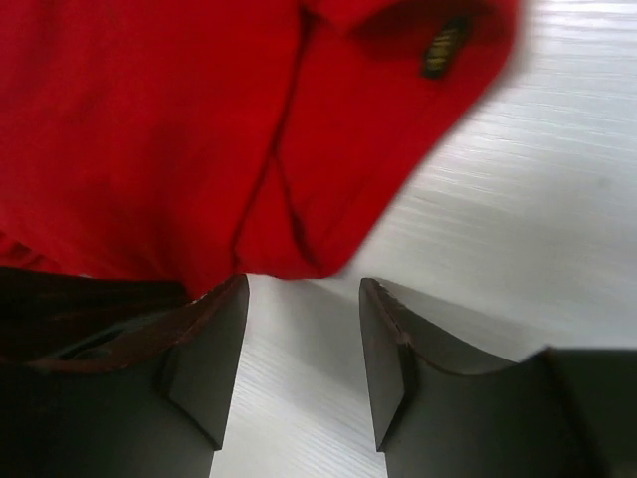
(1) Along the gripper's pointing direction, how far is the fingertip plane from the cloth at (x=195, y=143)? A rough figure will do.
Solution: 6 centimeters
(2) What lateral offset separates the cloth from the gripper's fingertips? A rough figure will do.
Solution: Left 5 centimeters
